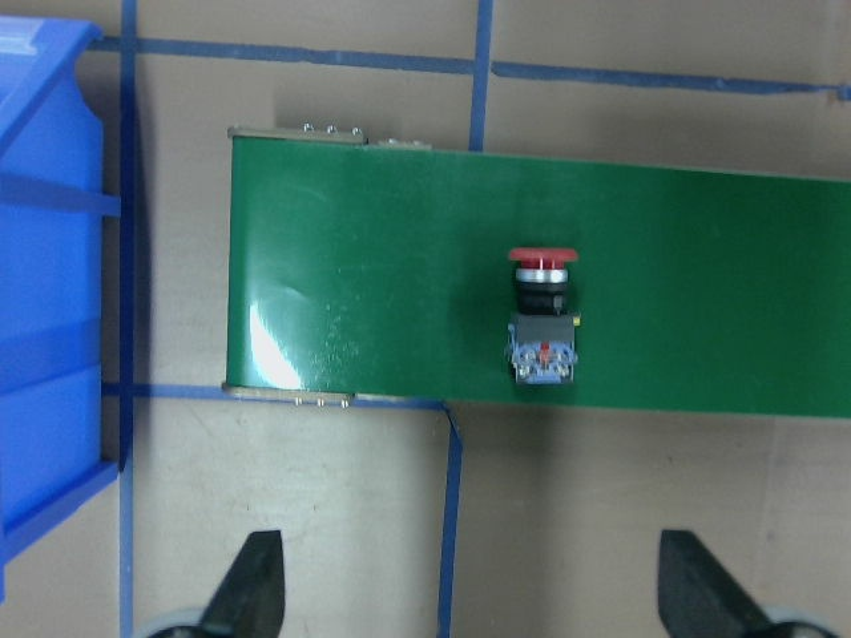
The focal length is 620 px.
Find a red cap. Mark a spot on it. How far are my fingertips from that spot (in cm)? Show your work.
Where the fingertips would meet: pixel (476, 542), depth ≈ 16.0 cm
Red cap: pixel (533, 258), depth ≈ 36.8 cm
Ahead = object depth - fingertip depth = 36.8 - 16.0 = 20.8 cm
Right of the fingertips ≈ 5.0 cm
Down from the fingertips ≈ -9.5 cm
Distance = sqrt(ahead^2 + right^2 + down^2) = sqrt(20.8^2 + 5.0^2 + (-9.5)^2) = 23.4 cm
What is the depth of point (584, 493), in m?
0.464
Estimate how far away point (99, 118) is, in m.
0.420
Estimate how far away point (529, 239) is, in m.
0.371
